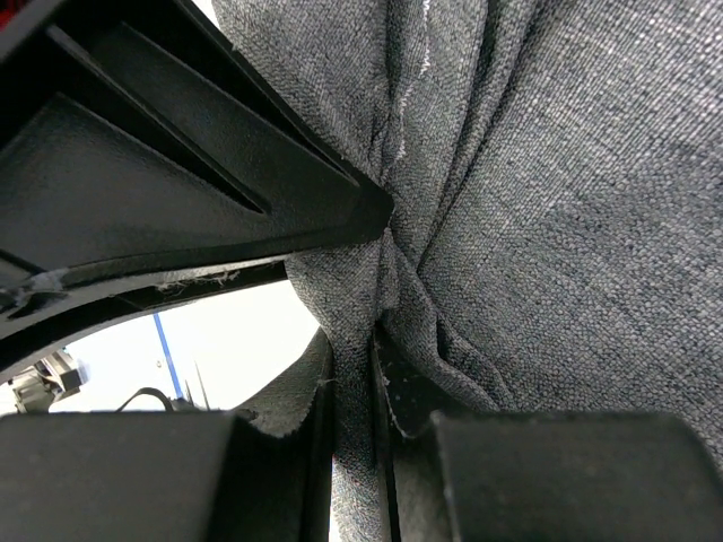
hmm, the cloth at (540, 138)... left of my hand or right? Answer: right
